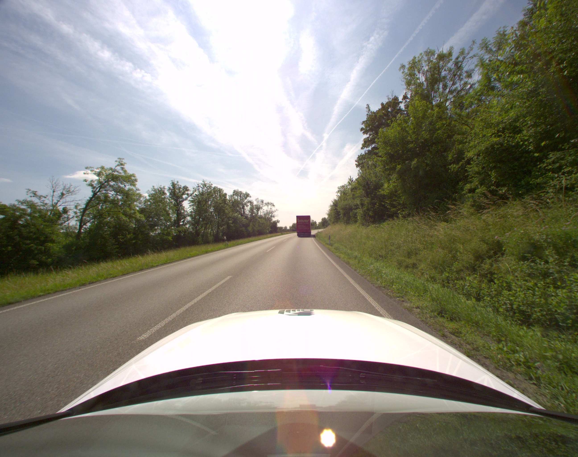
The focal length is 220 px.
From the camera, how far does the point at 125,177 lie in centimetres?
2352

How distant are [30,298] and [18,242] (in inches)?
821

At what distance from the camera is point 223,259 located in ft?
37.9

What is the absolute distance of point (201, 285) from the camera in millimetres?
6046

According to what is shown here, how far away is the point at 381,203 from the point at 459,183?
8375mm

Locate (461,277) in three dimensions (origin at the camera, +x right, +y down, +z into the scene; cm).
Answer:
(427, 125, 547)

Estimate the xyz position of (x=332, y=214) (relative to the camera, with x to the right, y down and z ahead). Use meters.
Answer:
(9.06, -2.93, 49.74)

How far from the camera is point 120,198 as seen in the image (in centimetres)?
2303

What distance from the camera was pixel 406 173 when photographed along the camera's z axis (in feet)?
37.9

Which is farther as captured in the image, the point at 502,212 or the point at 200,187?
the point at 200,187

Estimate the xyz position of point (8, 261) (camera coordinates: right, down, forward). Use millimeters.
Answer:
(-23797, 2853, 18063)

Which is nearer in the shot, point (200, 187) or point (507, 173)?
point (507, 173)

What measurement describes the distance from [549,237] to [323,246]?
14124 mm

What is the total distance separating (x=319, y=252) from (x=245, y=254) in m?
4.74

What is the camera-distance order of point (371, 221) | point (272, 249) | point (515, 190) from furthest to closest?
1. point (371, 221)
2. point (272, 249)
3. point (515, 190)

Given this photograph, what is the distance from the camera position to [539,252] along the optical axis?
412 cm

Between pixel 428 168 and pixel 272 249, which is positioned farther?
pixel 272 249

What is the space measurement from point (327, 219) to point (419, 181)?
5787 cm

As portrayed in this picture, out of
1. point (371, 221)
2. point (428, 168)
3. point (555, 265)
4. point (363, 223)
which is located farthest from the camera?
point (363, 223)

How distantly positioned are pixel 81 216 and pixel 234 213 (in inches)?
1616

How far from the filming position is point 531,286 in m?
3.92

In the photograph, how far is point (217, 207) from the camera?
54308mm

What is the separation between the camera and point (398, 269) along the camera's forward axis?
7.85 meters
